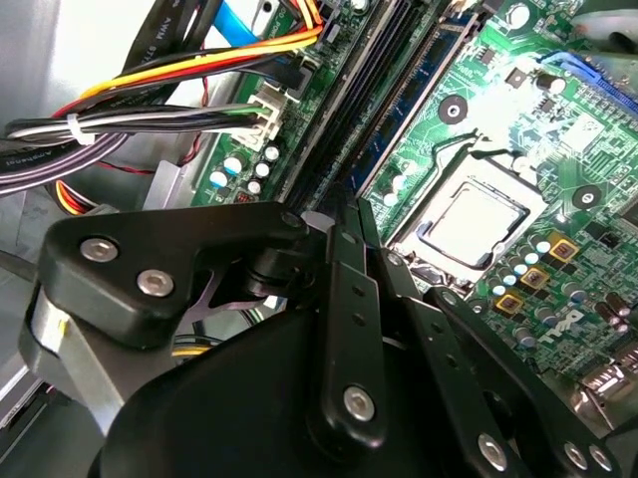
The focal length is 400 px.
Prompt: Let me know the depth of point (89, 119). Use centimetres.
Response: 11.7 cm

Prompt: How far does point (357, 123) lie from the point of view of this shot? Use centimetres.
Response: 16.3 cm

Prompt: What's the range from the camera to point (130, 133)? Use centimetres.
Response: 13.3 cm

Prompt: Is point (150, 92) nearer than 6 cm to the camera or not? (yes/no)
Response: no

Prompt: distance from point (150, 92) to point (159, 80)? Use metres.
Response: 0.009 m

